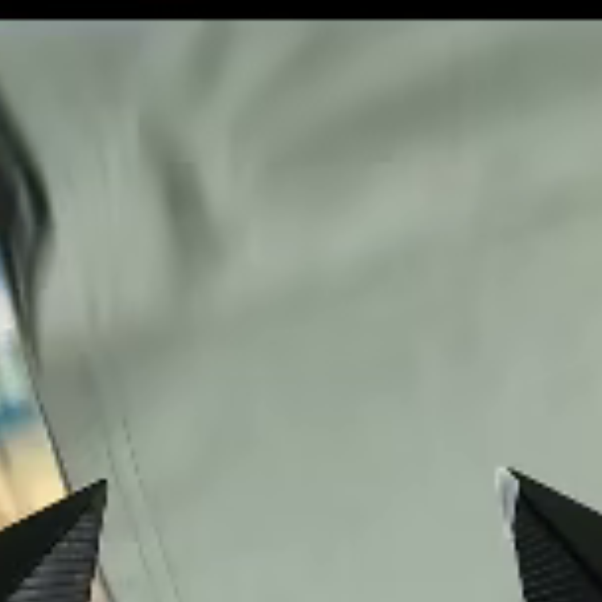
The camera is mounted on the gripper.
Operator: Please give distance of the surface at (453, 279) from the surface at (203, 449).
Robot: approximately 0.091 metres
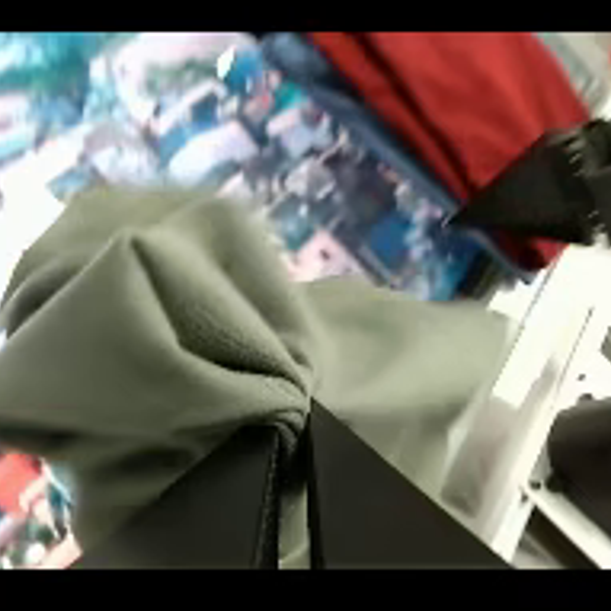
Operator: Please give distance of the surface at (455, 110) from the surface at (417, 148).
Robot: approximately 0.045 metres
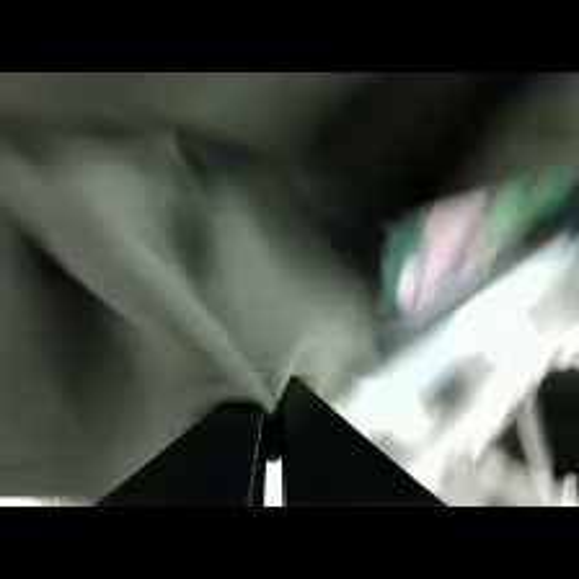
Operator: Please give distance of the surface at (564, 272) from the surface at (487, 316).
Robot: approximately 0.154 metres
